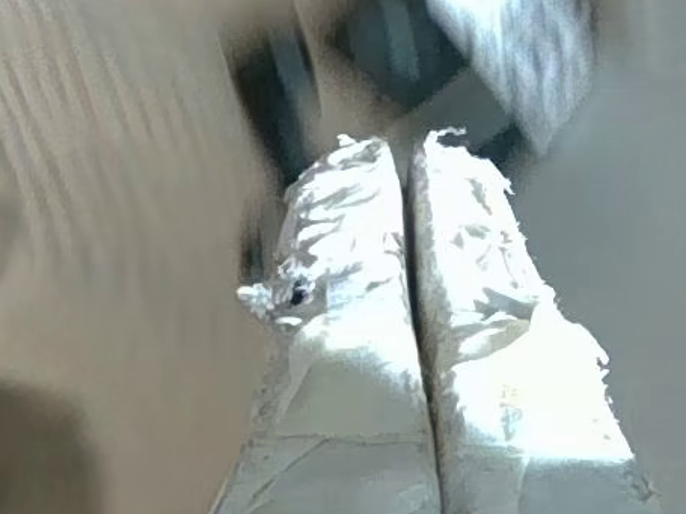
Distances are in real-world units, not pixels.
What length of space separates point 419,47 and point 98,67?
214 millimetres

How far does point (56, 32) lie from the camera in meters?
0.548

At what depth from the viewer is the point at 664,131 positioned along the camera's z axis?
712 millimetres

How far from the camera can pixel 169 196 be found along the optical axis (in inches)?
24.66

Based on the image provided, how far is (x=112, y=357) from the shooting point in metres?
0.641

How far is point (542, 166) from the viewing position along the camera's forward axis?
2.525ft

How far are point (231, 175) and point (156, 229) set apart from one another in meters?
0.063

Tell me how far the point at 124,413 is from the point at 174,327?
0.221 feet

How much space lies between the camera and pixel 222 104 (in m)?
0.626

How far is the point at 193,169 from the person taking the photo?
2.068ft

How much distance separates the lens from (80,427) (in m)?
0.644

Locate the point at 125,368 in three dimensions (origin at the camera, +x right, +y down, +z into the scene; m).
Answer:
(-0.146, 0.075, 0.651)

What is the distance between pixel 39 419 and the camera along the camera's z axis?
0.623 metres

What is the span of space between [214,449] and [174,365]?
8.6 cm

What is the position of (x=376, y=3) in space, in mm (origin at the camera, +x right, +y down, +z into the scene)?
(21, -165, 631)

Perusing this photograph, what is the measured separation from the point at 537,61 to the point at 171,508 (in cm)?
42.7

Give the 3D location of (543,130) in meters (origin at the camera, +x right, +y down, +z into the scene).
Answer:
(0.156, -0.099, 0.760)

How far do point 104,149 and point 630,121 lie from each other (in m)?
0.391
